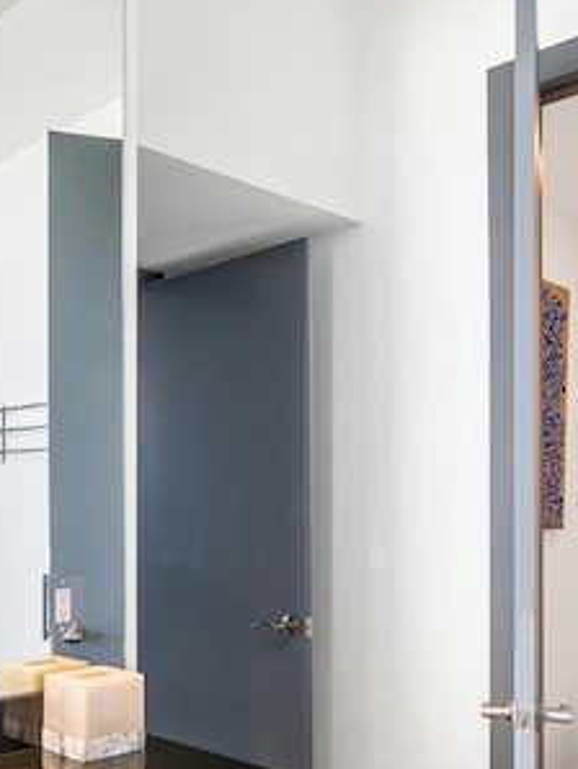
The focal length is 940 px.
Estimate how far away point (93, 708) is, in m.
1.601
